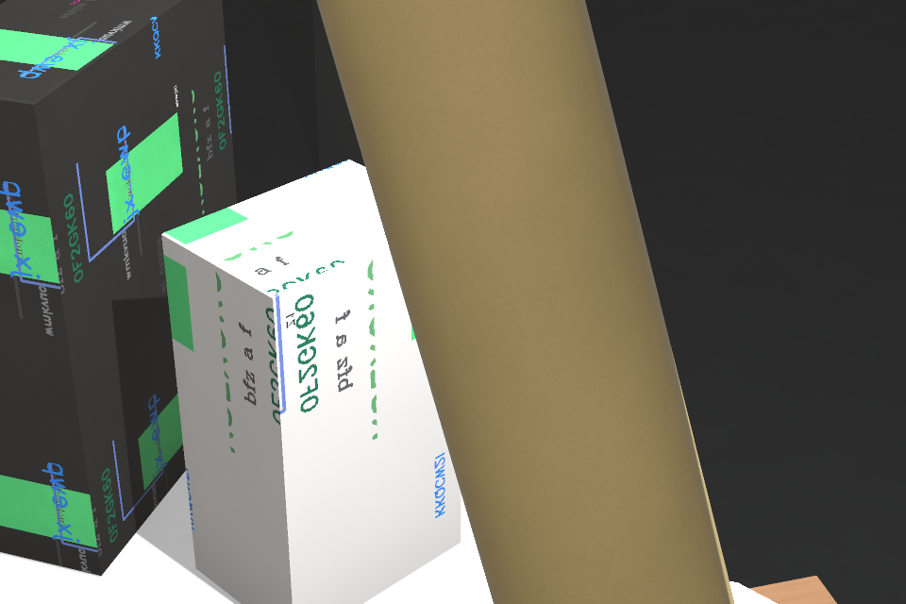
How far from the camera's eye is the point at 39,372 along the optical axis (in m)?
0.587

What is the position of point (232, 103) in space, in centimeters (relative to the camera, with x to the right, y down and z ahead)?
(-35.9, -32.4, 255.4)

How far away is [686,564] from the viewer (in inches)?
12.10

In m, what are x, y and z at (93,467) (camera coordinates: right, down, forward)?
(-0.140, 0.064, 0.610)

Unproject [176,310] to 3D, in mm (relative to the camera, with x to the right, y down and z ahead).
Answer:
(-101, 3, 570)

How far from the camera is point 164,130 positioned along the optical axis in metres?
0.620

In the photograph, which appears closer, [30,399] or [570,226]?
[570,226]

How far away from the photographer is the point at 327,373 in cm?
55.2

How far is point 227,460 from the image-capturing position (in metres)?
0.582

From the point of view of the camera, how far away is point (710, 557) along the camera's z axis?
313 millimetres

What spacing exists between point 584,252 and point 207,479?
34.3cm

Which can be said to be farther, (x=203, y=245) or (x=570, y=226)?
(x=203, y=245)

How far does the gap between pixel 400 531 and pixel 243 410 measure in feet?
0.311

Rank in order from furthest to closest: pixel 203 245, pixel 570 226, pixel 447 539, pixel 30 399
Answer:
1. pixel 447 539
2. pixel 30 399
3. pixel 203 245
4. pixel 570 226

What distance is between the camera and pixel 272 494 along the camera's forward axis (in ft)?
1.860

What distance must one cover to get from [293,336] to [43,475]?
0.144 m

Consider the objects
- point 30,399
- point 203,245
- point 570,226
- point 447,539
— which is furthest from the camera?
point 447,539

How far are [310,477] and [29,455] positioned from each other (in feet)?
0.399

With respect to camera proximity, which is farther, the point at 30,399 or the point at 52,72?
the point at 30,399

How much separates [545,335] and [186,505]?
16.29 inches

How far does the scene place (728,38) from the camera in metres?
2.814

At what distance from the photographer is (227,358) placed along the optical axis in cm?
55.5
